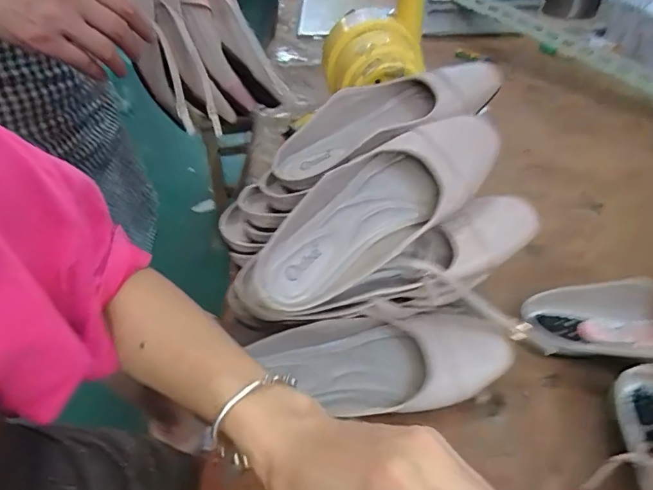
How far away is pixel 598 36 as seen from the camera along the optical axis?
1.073 meters

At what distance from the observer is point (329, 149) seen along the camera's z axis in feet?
1.577

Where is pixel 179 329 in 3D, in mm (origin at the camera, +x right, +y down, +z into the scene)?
(-96, 55, 301)

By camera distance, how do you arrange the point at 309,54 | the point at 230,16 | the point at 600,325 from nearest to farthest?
the point at 600,325
the point at 230,16
the point at 309,54

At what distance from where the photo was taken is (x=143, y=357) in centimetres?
30.3

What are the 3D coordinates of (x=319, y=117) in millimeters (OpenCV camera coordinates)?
(-8, -139, 503)

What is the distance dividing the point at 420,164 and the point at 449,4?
81.6 centimetres

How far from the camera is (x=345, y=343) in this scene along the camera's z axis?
0.427 metres

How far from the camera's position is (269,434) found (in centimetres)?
23.3

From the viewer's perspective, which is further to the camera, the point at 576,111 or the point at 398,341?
the point at 576,111

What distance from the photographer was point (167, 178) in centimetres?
198.4

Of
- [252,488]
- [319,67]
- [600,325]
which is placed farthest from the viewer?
[319,67]

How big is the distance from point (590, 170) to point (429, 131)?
16.47 inches

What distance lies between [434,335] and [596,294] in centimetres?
17.8

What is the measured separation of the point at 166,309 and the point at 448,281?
0.721 ft

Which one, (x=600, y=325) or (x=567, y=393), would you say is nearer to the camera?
(x=567, y=393)

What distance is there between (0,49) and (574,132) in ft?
2.697

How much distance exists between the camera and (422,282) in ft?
1.212

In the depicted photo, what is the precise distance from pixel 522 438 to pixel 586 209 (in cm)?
34.8

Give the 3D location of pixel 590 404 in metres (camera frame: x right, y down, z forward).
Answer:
(0.228, 0.137, 0.394)

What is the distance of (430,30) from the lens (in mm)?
1151

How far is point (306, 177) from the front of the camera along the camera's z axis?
17.86 inches

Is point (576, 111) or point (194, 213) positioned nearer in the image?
point (576, 111)
